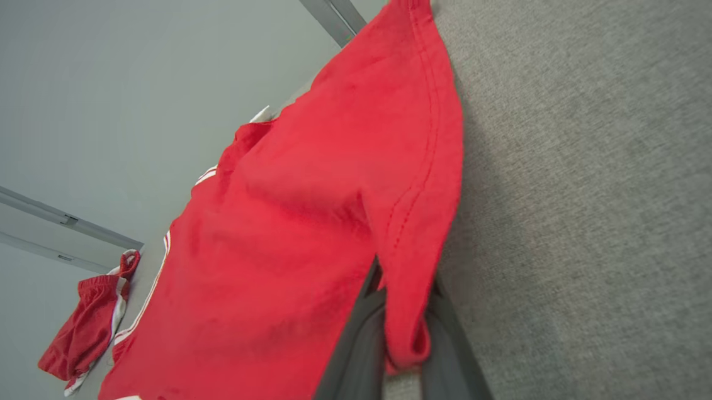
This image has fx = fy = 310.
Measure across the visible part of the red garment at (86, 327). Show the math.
Physical span: about 19.9 cm
Edges: (61, 378), (126, 252)
Apparent span = sqrt((126 - 61)^2 + (378 - 252)^2) = 142 px
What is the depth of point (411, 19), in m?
0.21
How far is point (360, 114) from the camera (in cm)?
20.4
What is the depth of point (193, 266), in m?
0.26
